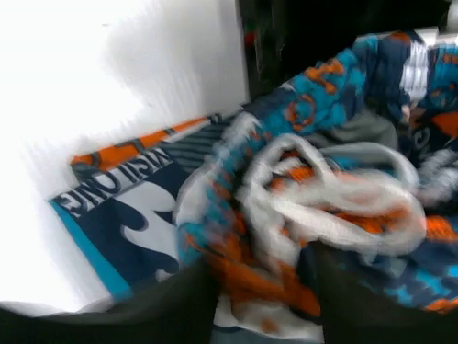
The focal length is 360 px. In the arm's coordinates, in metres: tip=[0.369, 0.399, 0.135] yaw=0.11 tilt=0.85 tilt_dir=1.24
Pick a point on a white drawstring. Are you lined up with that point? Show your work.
White drawstring: pixel (329, 194)
Where the gripper would land if lowered vertically: (268, 242)
Error right in the image ≈ 0.010 m
Error up in the image ≈ 0.023 m
Image right, in the arm's axes = (cos(yaw), sin(yaw)) = (cos(0.11), sin(0.11)) = (0.994, 0.110)
Image up, in the arm's axes = (-sin(yaw), cos(yaw)) = (-0.110, 0.994)
Move = error right · image right + error up · image up = 0.010 · (0.994, 0.110) + 0.023 · (-0.110, 0.994) = (0.007, 0.024) m
Target = tip + move = (0.369, 0.399) + (0.007, 0.024) = (0.376, 0.423) m
Length of the move = √(0.007² + 0.024²) = 0.025 m
Lined up (within 0.02 m)? 0.025 ≥ 0.02, so no
